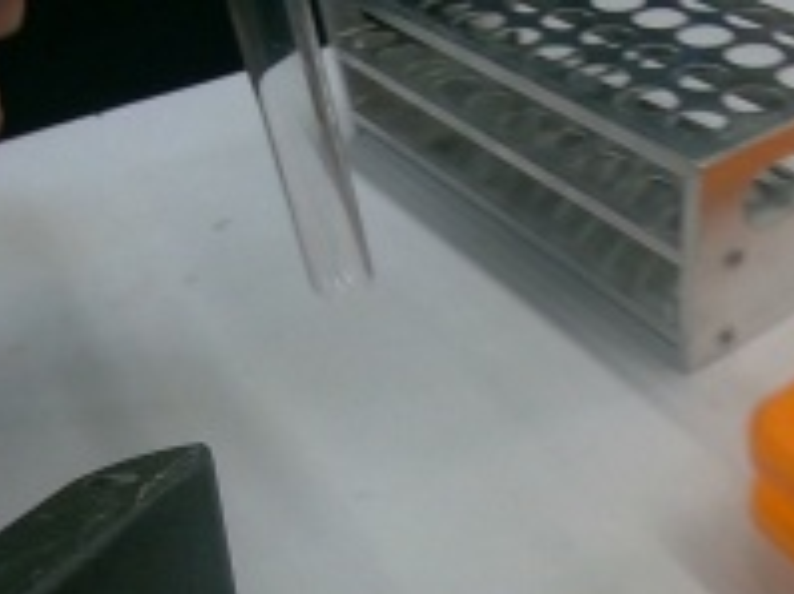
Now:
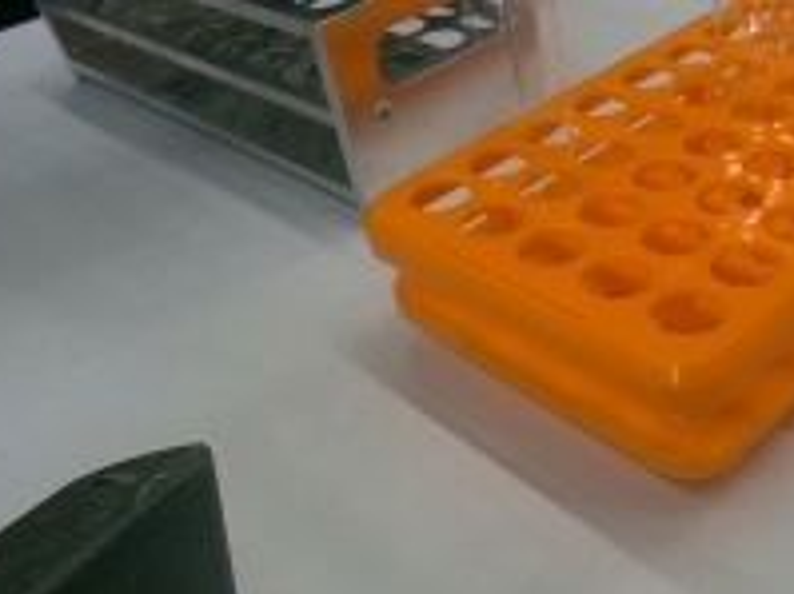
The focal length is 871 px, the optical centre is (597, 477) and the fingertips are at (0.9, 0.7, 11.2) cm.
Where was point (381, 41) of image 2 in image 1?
[750, 181]
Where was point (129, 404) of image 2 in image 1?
[424, 567]
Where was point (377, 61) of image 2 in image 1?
[743, 204]
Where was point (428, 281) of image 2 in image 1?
out of view
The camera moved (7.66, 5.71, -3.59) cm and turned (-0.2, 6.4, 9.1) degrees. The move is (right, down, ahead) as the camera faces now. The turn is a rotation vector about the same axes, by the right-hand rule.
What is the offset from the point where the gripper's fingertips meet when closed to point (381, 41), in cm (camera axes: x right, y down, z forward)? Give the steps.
Match in image 1: (750, 181)
Lens distortion: small
With the camera's turn undone = (750, 181) rotated by (0.2, -6.4, -9.1) degrees = (603, 168)
Disparity in x = 603 - 381 = 222 px
Pixels from centre = 603 - 597 = 6 px
Depth = (focal length · move right - pixels from centre · move ahead) / disparity = (871 · 7.66 - 6 · (-3.59)) / 222 = (6671.86 - (-21.54)) / 222 = 6693.4 / 222 = 30.2 cm
Right of the camera = (x - centre x) · depth / focal length = (381 - 597) · 30.2 / 871 = -7.5 cm
Down from the camera = (y - centre y) · depth / focal length = (41 - 477) · 30.2 / 871 = -15.1 cm
From the fingertips = (right, down, depth) - fingertips = (-7.5, -15.1, 30.2) - (0.9, 0.7, 11.2) = (-8.4, -15.8, 19.0) cm
If I closed now, would that point be between the fingertips? no
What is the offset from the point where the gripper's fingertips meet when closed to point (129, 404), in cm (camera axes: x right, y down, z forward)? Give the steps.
Match in image 1: (424, 567)
Lens distortion: small
With the camera's turn undone = (424, 567) rotated by (0.2, -6.4, -9.1) degrees = (338, 601)
Disparity in x = 338 - 129 = 209 px
Pixels from centre = 338 - 597 = -259 px
Depth = (focal length · move right - pixels from centre · move ahead) / disparity = (871 · 7.66 - (-259) · (-3.59)) / 209 = (6671.86 - 929.81) / 209 = 5742.05 / 209 = 27.5 cm
Right of the camera = (x - centre x) · depth / focal length = (129 - 597) · 27.5 / 871 = -14.8 cm
Down from the camera = (y - centre y) · depth / focal length = (404 - 477) · 27.5 / 871 = -2.3 cm
From the fingertips = (right, down, depth) - fingertips = (-14.8, -2.3, 27.5) - (0.9, 0.7, 11.2) = (-15.7, -3.0, 16.3) cm
If I closed now, would that point be between the fingertips? no
